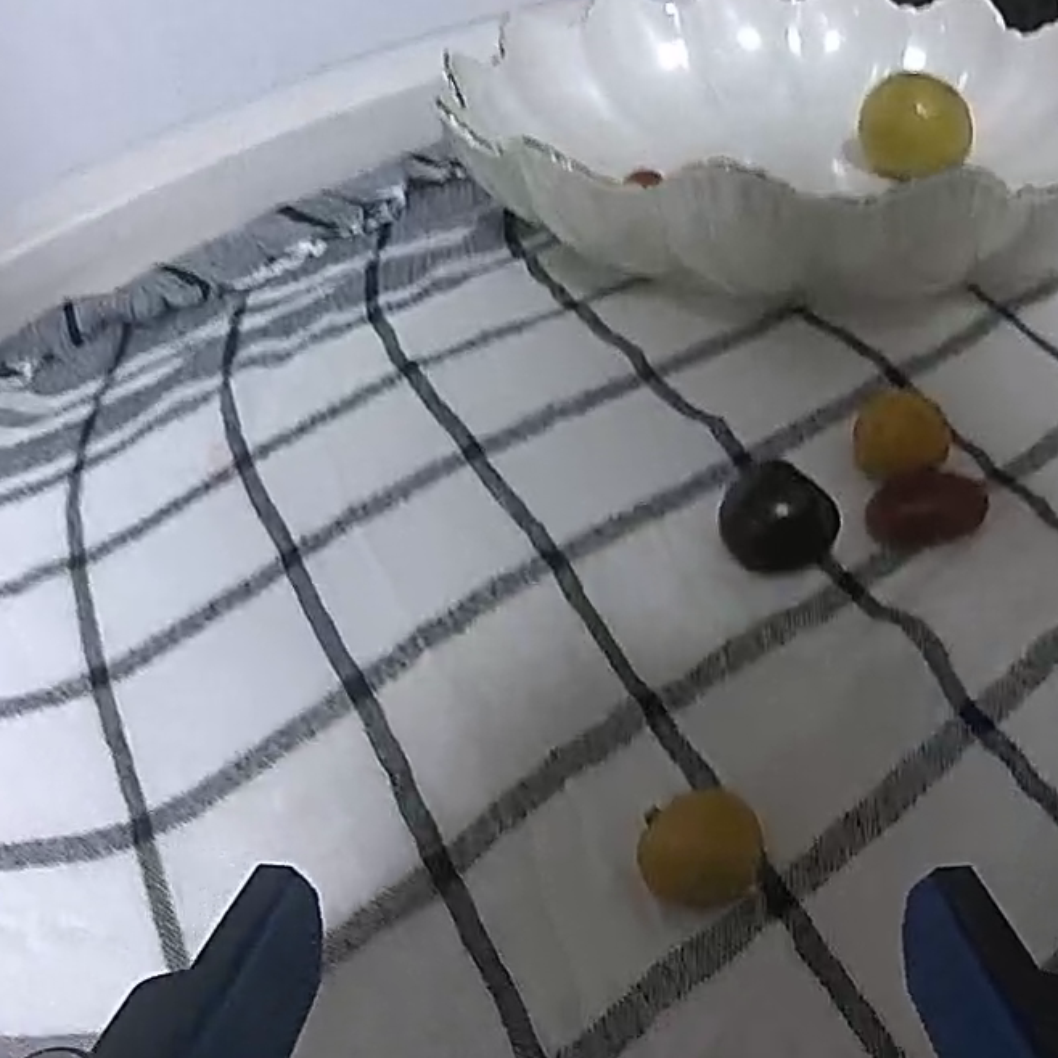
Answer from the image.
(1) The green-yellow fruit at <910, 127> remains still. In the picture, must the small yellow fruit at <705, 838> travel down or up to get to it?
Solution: up
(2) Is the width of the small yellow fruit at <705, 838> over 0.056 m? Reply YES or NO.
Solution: NO
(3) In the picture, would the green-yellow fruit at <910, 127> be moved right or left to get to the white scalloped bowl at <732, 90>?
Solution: left
